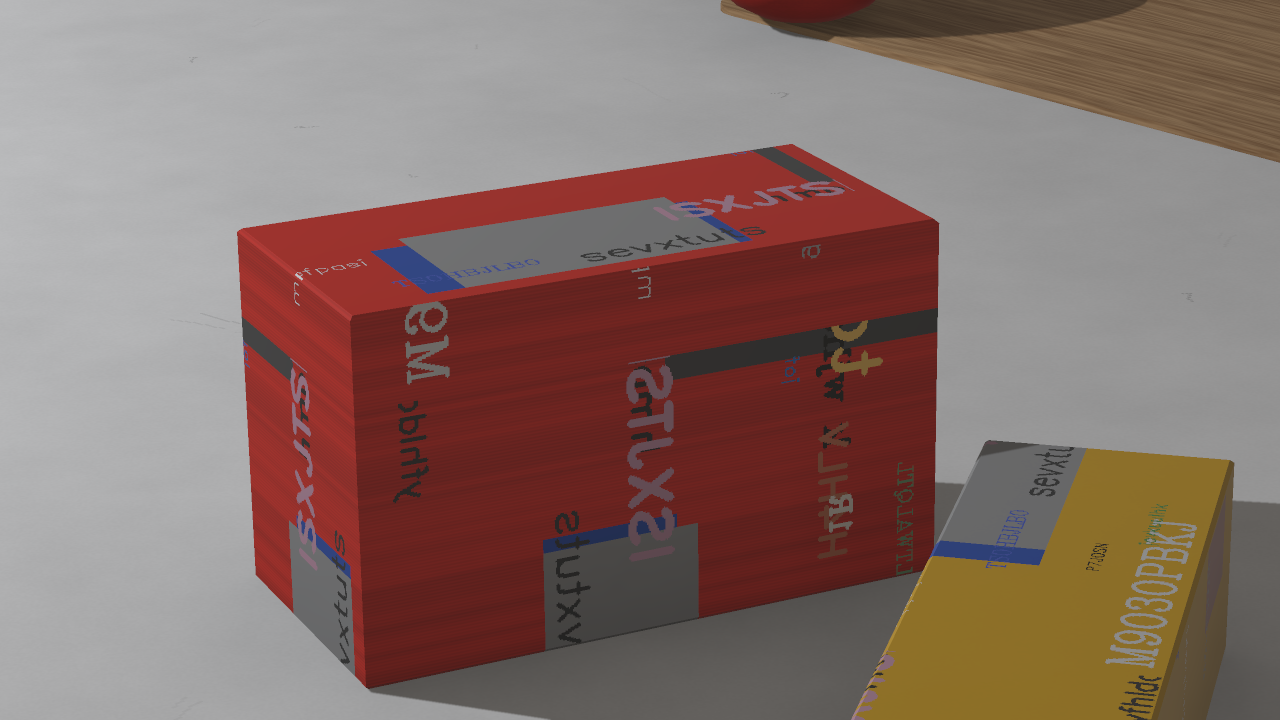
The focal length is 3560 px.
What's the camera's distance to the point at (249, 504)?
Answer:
758 mm
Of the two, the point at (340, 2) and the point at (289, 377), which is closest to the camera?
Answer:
The point at (289, 377)
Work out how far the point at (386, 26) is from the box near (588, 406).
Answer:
482 mm
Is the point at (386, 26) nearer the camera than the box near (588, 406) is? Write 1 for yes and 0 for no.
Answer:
0
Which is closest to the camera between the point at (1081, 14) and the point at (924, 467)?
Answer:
The point at (924, 467)
